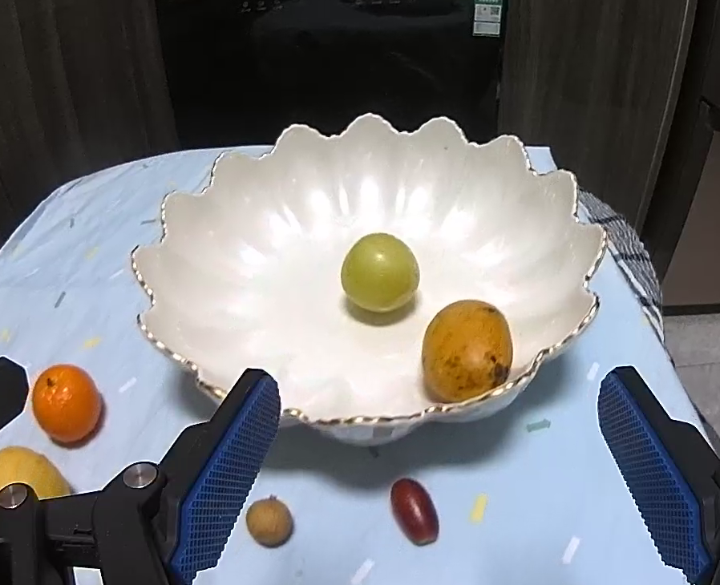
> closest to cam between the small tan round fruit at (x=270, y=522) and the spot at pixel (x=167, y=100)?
The small tan round fruit at (x=270, y=522)
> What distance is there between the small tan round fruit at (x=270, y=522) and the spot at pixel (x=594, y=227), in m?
0.238m
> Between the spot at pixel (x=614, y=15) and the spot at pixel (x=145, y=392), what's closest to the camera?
The spot at pixel (x=145, y=392)
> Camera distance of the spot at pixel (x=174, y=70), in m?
0.777m
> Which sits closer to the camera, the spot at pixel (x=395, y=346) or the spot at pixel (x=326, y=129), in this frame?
The spot at pixel (x=395, y=346)
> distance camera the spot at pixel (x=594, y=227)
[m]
0.265m
